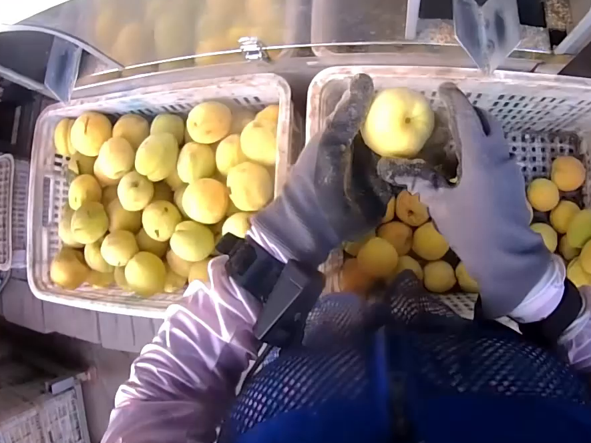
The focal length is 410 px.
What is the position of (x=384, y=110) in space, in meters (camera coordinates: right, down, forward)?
(0.073, -0.093, 0.328)

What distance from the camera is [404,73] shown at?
517 millimetres

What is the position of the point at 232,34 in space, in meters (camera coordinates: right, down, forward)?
(-0.116, -0.306, 0.628)

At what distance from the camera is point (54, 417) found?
1.43 m

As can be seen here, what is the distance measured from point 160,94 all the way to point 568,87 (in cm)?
62.4

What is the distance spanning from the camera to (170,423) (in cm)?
28.2

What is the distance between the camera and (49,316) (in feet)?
5.28

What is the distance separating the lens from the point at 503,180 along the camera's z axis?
0.28m

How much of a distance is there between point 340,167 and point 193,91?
1.244 feet

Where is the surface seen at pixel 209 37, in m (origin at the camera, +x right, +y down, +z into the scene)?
(-0.159, -0.308, 0.641)

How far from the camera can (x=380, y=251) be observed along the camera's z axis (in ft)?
2.19

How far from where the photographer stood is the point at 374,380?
244 mm

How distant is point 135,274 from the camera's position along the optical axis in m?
0.64

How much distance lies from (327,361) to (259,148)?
390 millimetres

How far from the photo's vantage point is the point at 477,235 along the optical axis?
0.29m
